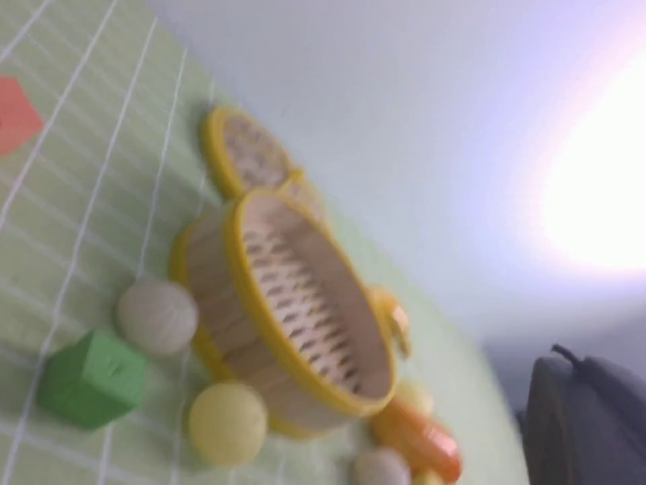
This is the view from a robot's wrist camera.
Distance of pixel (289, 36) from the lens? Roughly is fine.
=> About 75cm.
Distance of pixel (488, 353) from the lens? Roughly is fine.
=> About 125cm.
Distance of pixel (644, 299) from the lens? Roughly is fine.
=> About 117cm.
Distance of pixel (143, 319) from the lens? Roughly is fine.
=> About 37cm.
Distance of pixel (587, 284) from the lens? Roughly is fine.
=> About 113cm.
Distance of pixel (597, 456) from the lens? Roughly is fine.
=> About 8cm.
